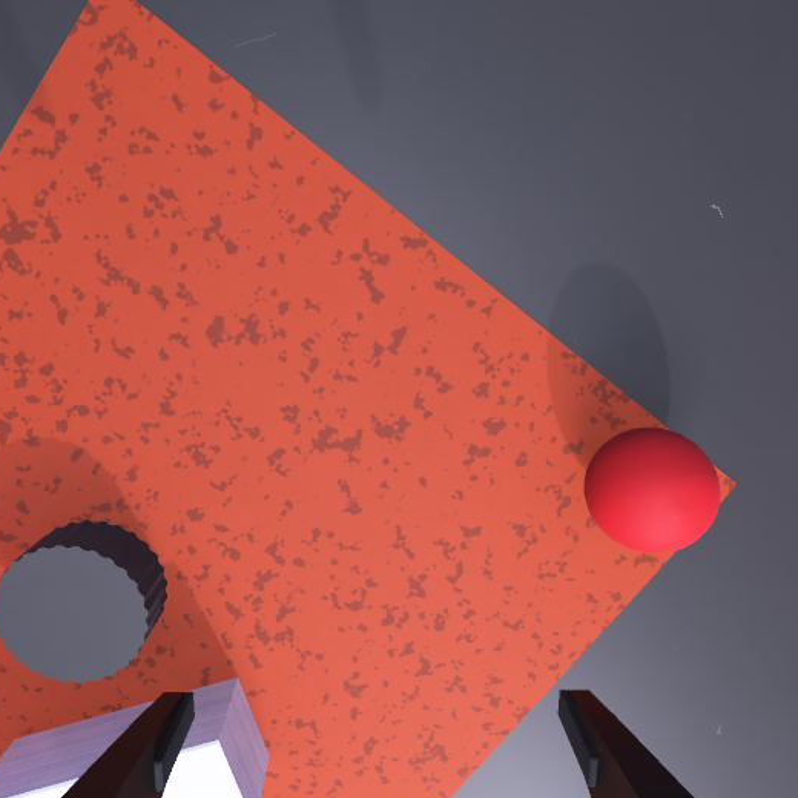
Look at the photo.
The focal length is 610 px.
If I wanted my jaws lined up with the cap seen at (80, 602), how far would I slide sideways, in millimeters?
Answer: 96 mm to the left.
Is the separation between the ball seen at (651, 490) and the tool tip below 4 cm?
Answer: No.
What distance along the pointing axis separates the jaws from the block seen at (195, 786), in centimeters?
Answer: 5.2 cm.
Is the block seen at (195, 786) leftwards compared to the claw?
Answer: Yes.
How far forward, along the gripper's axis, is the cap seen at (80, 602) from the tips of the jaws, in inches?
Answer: 2.5 in.
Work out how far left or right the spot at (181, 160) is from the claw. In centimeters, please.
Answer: 5.9 cm to the left.
